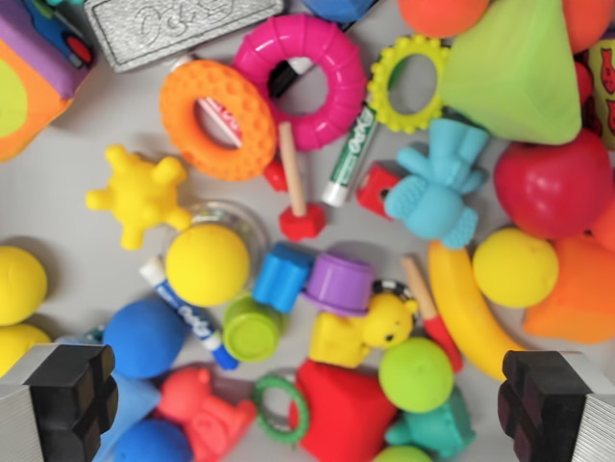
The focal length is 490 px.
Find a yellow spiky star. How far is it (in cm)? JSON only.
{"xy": [139, 194], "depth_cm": 34.0}
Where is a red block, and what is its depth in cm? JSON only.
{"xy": [351, 409], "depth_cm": 40.4}
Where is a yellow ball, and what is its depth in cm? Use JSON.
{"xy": [515, 264], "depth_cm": 35.9}
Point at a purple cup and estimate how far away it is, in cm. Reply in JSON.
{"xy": [338, 289], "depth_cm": 37.0}
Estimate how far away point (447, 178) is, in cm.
35.4
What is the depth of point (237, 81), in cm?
31.6
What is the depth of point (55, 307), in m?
0.421
